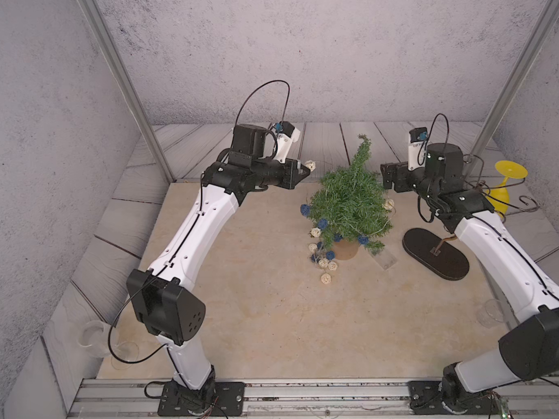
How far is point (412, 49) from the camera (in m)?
0.89
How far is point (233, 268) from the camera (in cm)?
99.0
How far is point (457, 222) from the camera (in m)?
0.55
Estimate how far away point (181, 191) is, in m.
1.22
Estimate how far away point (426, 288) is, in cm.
94.1
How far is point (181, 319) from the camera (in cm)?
46.1
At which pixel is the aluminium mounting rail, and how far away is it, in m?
(270, 403), 0.743 m
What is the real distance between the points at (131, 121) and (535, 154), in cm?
125.4
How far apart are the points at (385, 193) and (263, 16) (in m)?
0.58
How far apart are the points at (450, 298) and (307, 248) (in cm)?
45.8
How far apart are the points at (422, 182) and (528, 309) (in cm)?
29.9
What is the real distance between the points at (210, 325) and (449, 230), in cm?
68.1
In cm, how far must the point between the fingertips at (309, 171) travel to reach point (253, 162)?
17.3
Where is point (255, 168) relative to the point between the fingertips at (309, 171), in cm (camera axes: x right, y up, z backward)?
-11.6, -0.7, 13.0
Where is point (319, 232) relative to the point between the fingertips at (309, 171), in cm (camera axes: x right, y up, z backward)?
3.2, -16.5, -12.3
